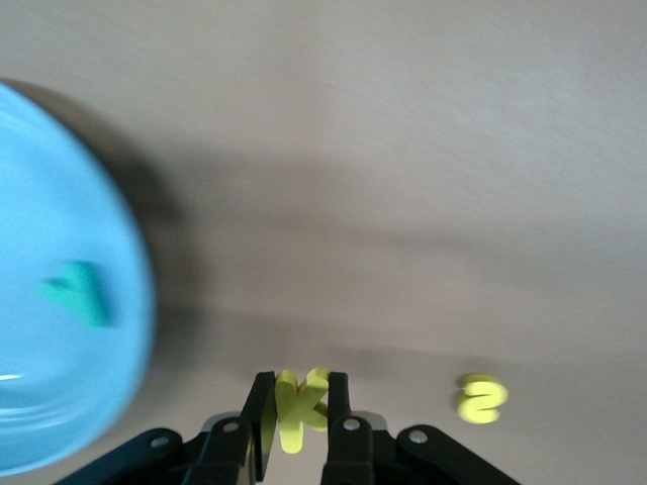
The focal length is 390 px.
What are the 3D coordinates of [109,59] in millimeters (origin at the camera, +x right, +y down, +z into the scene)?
(-95, -82, 169)

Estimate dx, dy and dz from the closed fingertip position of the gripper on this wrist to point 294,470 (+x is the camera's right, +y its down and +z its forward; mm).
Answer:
(-8, 65, 57)

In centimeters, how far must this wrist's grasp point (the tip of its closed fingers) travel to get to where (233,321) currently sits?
5.7

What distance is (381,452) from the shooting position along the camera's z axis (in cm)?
11.2

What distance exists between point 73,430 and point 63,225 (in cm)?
10.3

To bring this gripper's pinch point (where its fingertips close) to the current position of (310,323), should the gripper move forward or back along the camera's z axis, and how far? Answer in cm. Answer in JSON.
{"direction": "forward", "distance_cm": 3.4}

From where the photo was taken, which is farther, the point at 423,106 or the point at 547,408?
the point at 547,408

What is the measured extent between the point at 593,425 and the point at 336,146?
0.659 ft

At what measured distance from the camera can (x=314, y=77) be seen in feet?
0.554

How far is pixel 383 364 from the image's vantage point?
203 mm

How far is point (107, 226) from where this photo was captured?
0.179 meters

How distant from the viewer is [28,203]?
0.595 feet

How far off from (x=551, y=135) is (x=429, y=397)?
14.1 cm

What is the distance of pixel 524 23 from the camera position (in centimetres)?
16.1

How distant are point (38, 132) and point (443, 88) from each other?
0.575ft

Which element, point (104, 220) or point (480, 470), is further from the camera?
point (104, 220)

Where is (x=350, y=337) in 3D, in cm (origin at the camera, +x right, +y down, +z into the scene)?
(1.2, 4.7, 20.0)

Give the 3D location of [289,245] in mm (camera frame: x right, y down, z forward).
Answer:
(-18, -1, 189)

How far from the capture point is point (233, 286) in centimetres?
19.5

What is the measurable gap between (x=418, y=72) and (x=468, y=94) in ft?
0.079

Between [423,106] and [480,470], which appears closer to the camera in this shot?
[480,470]

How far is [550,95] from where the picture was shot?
16.7 cm

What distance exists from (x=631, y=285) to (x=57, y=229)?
10.90 inches

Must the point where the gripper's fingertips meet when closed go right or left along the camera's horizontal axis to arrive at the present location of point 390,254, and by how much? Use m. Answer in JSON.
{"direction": "right", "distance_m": 0.041}

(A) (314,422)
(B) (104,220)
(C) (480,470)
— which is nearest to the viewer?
(C) (480,470)

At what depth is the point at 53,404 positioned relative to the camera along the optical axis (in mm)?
205

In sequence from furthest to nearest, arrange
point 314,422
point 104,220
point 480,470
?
point 104,220
point 314,422
point 480,470
